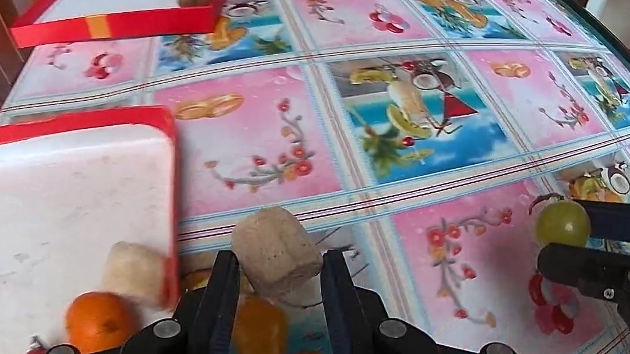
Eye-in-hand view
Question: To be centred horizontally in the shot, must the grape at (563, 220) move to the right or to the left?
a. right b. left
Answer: b.

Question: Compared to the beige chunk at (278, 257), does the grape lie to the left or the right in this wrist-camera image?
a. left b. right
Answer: b.

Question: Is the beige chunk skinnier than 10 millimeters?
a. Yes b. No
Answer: b.

